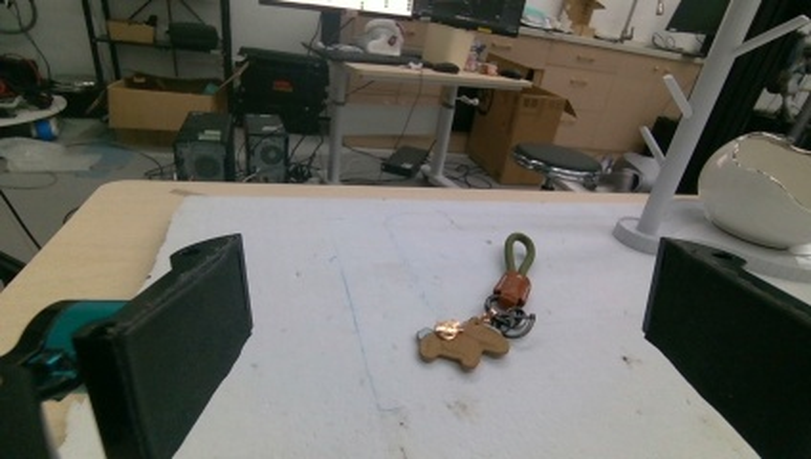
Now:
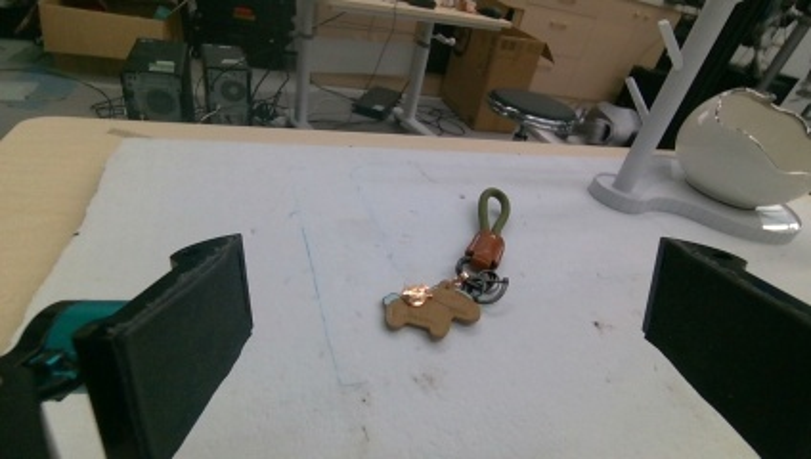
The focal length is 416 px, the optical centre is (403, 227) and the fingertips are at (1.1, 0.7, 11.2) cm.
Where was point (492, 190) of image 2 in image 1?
[517, 234]
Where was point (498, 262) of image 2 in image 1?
[525, 300]
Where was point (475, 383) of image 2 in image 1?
[506, 411]
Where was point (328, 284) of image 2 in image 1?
[366, 320]
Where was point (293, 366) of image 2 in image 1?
[336, 392]
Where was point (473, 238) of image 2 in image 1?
[500, 278]
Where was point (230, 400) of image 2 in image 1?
[281, 420]
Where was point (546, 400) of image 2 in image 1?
[576, 429]
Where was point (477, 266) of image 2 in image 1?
[504, 303]
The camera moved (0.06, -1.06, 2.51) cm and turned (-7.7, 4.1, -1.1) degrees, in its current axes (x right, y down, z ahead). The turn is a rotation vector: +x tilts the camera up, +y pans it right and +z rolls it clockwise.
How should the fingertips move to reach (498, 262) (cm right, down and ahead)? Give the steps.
Match in image 1: (525, 300)
Lens distortion: small
Without the rotation = (525, 300) rotated by (7.7, -4.1, 1.1) degrees = (491, 245)
Parallax in y = 245 - 262 = -17 px
Pixels from centre = 245 - 227 = 18 px
Depth = (focal length · move down - pixels from centre · move ahead) / parallax = (416 · (-1.06) - 18 · 2.51) / (-17) = (-440.96 - 45.18) / (-17) = -486.14 / (-17) = 28.6 cm
Right of the camera = (x - centre x) · depth / focal length = (498 - 403) · 28.6 / 416 = 6.5 cm
Down from the camera = (y - centre y) · depth / focal length = (262 - 227) · 28.6 / 416 = 2.4 cm
Offset = (right, down, depth) - fingertips = (6.5, 2.4, 28.6) - (1.1, 0.7, 11.2) = (5.4, 1.7, 17.4) cm
Between the fingers? no
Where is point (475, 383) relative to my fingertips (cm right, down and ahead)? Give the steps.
Match in image 1: (506, 411)
Lens distortion: small
Without the rotation = (506, 411) rotated by (7.7, -4.1, 1.1) degrees = (468, 347)
Parallax in y = 347 - 383 = -36 px
Pixels from centre = 347 - 227 = 120 px
Depth = (focal length · move down - pixels from centre · move ahead) / parallax = (416 · (-1.06) - 120 · 2.51) / (-36) = (-440.96 - 301.2) / (-36) = -742.16 / (-36) = 20.6 cm
Right of the camera = (x - centre x) · depth / focal length = (475 - 403) · 20.6 / 416 = 3.6 cm
Down from the camera = (y - centre y) · depth / focal length = (383 - 227) · 20.6 / 416 = 7.7 cm
Offset = (right, down, depth) - fingertips = (3.6, 7.7, 20.6) - (1.1, 0.7, 11.2) = (2.5, 7.0, 9.4) cm
Between the fingers? no
